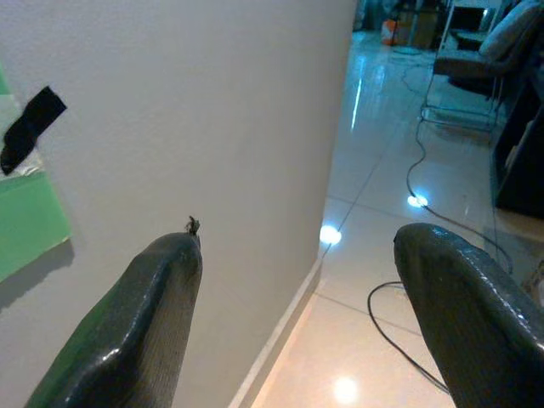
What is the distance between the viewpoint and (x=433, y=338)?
0.273 ft

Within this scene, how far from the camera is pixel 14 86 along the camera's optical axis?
176 millimetres

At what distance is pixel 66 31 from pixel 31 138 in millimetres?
64

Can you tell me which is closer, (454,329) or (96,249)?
(454,329)

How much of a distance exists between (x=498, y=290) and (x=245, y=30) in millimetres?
347

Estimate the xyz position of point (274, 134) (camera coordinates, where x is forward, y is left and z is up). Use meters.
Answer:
(0.475, 0.000, 0.100)

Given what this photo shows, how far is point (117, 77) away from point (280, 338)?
71.8cm

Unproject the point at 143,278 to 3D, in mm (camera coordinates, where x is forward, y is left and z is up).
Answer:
(69, 27, -14)

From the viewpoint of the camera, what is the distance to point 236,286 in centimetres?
51.4

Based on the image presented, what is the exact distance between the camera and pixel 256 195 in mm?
481

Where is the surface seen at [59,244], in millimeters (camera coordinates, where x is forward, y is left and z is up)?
(224, 141, -24)

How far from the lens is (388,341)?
0.877m

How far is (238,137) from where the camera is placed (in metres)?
0.394

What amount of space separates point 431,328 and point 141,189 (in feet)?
0.821

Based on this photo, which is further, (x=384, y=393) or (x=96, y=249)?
(x=384, y=393)

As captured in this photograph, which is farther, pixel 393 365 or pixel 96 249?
pixel 393 365

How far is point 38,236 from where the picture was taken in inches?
8.02

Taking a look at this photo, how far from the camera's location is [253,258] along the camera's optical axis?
54.5 centimetres

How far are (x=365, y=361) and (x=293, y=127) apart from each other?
61.4 centimetres

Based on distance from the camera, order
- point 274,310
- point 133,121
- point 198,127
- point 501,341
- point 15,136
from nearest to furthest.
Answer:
point 501,341
point 15,136
point 133,121
point 198,127
point 274,310

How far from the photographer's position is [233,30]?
32.6 centimetres

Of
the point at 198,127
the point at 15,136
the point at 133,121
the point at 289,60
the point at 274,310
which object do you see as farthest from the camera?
the point at 274,310

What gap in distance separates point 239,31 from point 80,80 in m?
0.180
